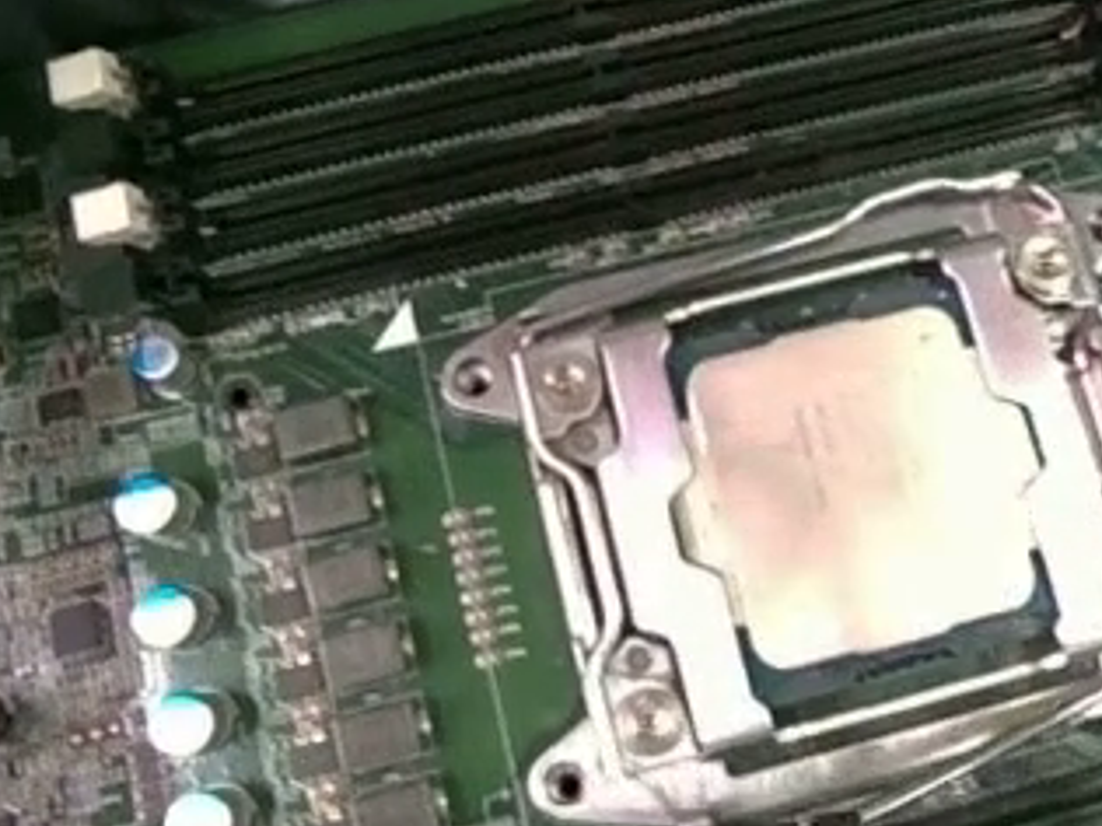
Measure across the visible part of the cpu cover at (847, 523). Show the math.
Physical span ≈ 7.5 cm
Endpoints: (765, 242), (921, 772)
Apparent span = √((921 − 765)² + (772 − 242)²) = 552 px
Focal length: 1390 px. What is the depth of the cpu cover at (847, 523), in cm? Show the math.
Depth = focal length × physical span ÷ apparent span = 1390 × 7.5 ÷ 552 = 18.9 cm
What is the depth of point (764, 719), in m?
0.179
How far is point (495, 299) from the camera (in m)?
0.198
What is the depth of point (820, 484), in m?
0.185
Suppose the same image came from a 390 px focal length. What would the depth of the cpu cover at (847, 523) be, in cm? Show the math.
Depth = focal length × physical span ÷ apparent span = 390 × 7.5 ÷ 552 = 5.3 cm
